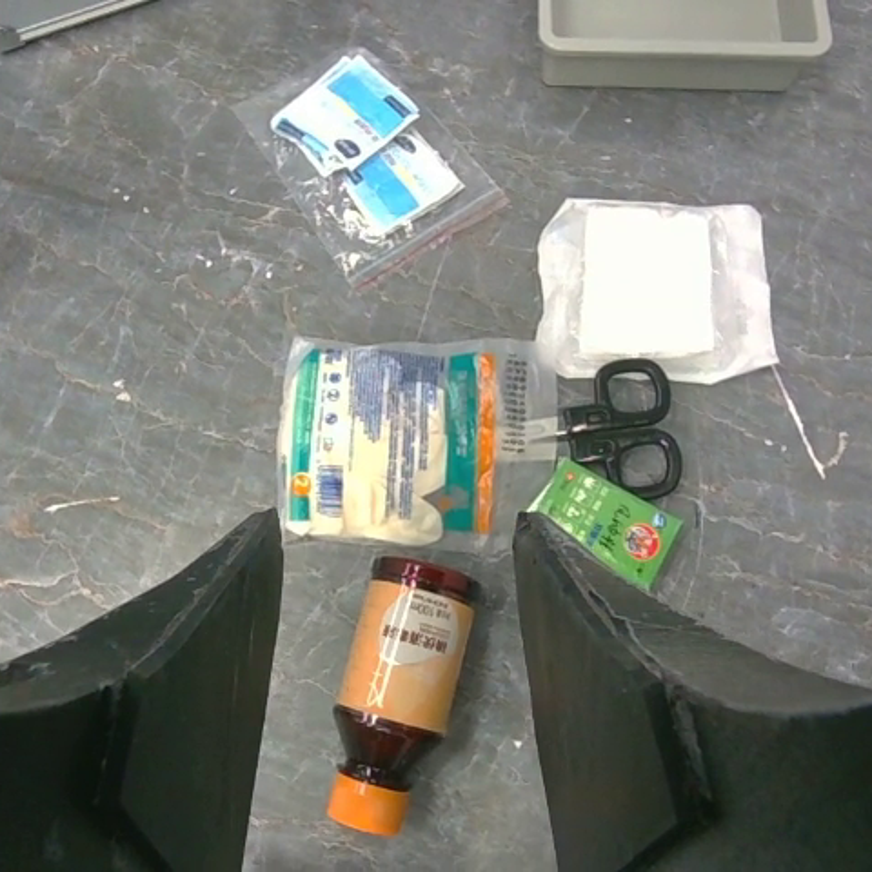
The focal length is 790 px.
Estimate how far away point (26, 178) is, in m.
0.41
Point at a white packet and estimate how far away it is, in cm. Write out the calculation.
Pixel: (656, 286)
Endpoints: (542, 287), (769, 296)
Size in pixels = sqrt((769 - 542)**2 + (296 - 287)**2) = 227 px
True size ~ 10.9 cm
Distance = focal length * true size / size in pixels = 790 * 10.9 / 227 = 37.9 cm
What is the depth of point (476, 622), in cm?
33.6
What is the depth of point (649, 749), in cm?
6.8
